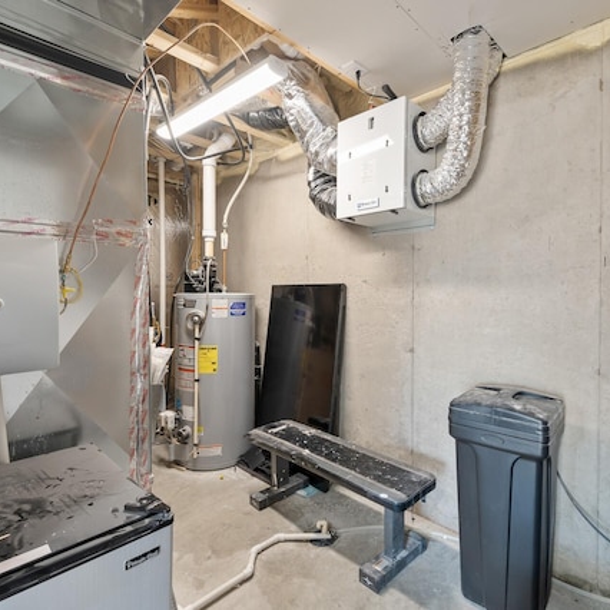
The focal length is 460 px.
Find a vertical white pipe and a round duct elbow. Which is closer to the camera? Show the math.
Vertical white pipe: at (162, 242), depth ≈ 316.6 cm
Round duct elbow: at (460, 118), depth ≈ 170.7 cm
Compare the depths: 170.7 < 316.6
Answer: round duct elbow
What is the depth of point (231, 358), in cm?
254.2
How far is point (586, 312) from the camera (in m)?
1.618
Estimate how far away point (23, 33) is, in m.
1.086
